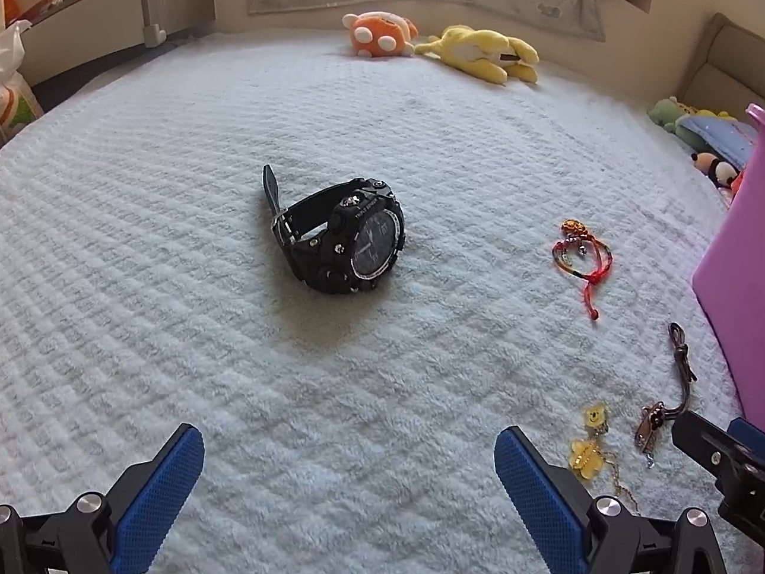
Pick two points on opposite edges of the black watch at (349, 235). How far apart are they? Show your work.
True span ≈ 7.5 cm
Opposite edges: (271, 225), (403, 243)
Span in pixels = √((403 − 271)² + (243 − 225)²) = 133 px
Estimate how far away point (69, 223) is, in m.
0.231
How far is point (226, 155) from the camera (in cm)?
28.8
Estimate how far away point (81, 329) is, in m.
0.170
